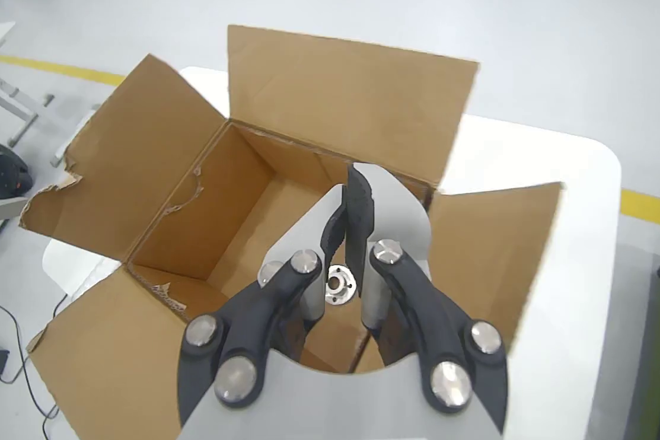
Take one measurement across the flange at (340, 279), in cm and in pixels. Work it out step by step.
Actual size ≈ 5.7 cm
Endpoints: (340, 265), (340, 305)
Size in the image = 305 - 265 = 40 px
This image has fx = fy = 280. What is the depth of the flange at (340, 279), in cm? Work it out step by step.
Depth = focal length · actual size / size in the image = 280 · 5.7 / 40 = 39.9 cm
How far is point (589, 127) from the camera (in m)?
1.085
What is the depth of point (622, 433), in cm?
64.7
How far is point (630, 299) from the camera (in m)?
0.780
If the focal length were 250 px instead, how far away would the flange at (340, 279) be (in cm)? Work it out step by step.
Depth = focal length · actual size / size in the image = 250 · 5.7 / 40 = 35.6 cm
